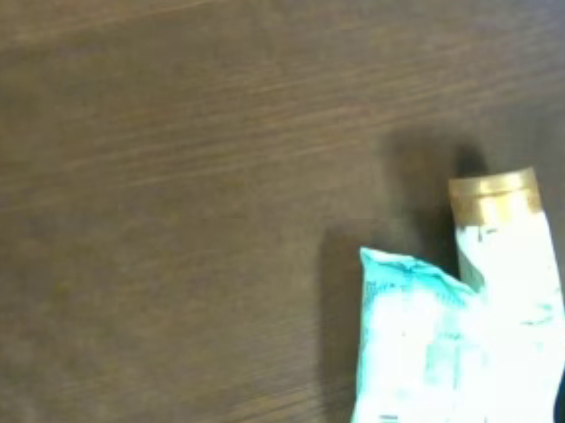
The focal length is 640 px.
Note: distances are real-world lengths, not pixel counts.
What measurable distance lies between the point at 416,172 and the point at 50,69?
0.236m

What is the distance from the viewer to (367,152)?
40.0 cm

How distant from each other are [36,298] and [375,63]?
254 millimetres

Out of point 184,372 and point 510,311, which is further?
point 184,372

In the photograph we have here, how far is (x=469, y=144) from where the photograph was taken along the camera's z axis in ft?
1.328

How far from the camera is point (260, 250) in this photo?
1.297 ft

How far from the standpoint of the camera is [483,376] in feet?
1.228

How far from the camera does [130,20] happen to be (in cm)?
38.7

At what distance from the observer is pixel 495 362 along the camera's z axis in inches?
14.69

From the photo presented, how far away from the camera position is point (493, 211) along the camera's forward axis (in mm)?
362

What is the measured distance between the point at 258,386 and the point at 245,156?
0.140 metres

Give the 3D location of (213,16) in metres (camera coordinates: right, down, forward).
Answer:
(-0.043, -0.122, 0.391)

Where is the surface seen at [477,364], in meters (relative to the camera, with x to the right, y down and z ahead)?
(0.109, 0.086, 0.373)

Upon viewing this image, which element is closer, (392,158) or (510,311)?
(510,311)

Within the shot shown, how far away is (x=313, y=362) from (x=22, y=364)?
0.579 ft

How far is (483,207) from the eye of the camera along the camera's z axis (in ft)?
1.192

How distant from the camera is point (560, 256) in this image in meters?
0.410

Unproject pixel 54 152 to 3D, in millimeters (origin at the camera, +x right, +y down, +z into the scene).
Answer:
(-141, -36, 385)

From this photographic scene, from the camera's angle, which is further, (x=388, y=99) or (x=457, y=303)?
(x=388, y=99)

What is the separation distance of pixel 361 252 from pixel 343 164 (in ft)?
0.189

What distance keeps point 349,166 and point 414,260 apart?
2.77 inches
